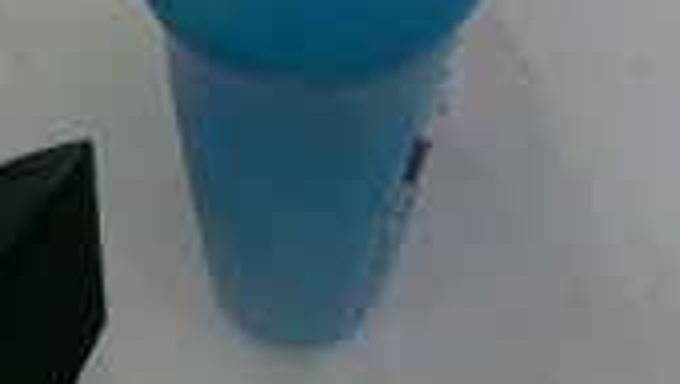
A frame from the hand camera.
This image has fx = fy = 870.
Query: From this vantage point, how far off is the bottle at (334, 46) (cm)? No need to be exact.
Result: around 10cm
Query: How far would I have to move to get from the bottle at (334, 46) to pixel (602, 374) in a straight line (cm)? No need to be exact.
Result: around 18cm
Query: Give the 3D distance separating pixel (462, 118) and pixel (330, 338). Use cm. No need to be exact.
Result: around 9cm
Query: What's the depth of pixel (462, 118) in this frame (cm)? No need to be exact.
Result: around 28cm
Query: For this photo, is pixel (298, 6) or pixel (478, 114) closer to the camera?
Result: pixel (298, 6)
